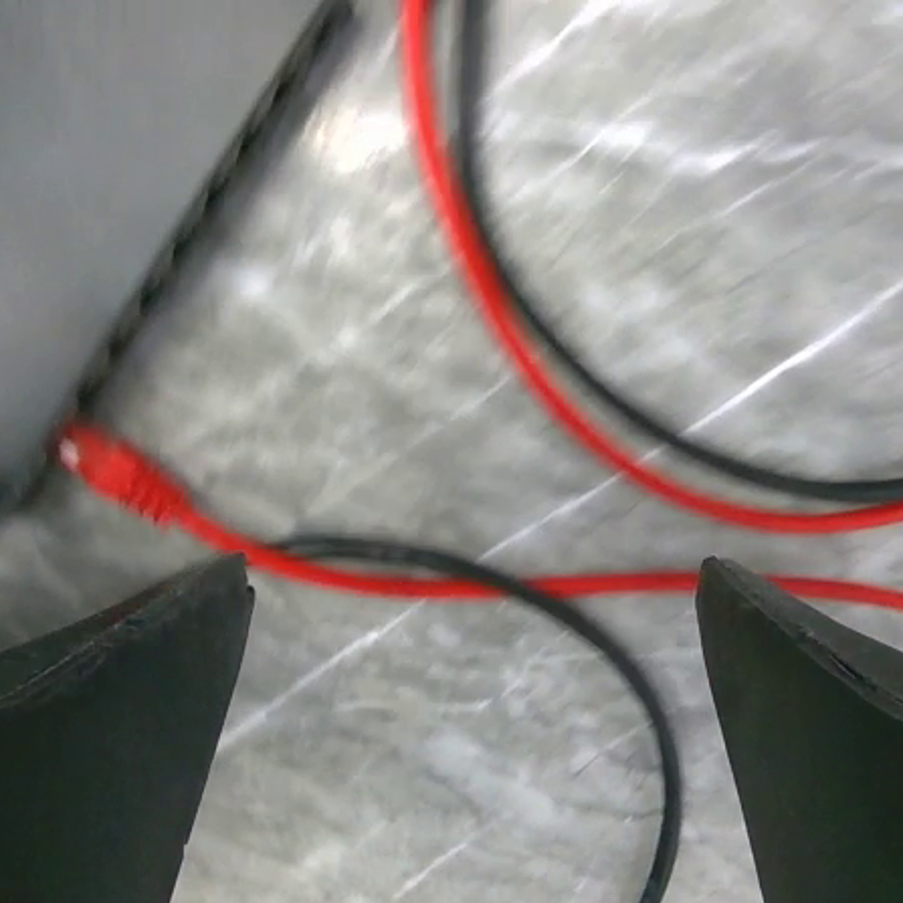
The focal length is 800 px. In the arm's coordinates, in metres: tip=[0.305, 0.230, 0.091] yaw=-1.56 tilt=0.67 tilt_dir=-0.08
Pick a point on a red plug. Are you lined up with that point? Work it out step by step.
Red plug: pixel (108, 463)
Where the gripper would land if it went straight down: (463, 490)
Offset right in the image ≈ -0.090 m
Offset up in the image ≈ 0.013 m
Image right, in the arm's axes = (cos(yaw), sin(yaw)) = (cos(-1.56), sin(-1.56)) = (0.011, -1.000)
Image up, in the arm's axes = (-sin(yaw), cos(yaw)) = (1.000, 0.011)
Move = offset right × image right + offset up × image up = -0.090 × (0.011, -1.000) + 0.013 × (1.000, 0.011) = (0.012, 0.090) m
Goal = tip + move = (0.305, 0.230) + (0.012, 0.090) = (0.317, 0.320) m
Length of the move = √(0.012² + 0.090²) = 0.091 m
Lined up (within 0.02 m)? 0.091 ≥ 0.02, so no
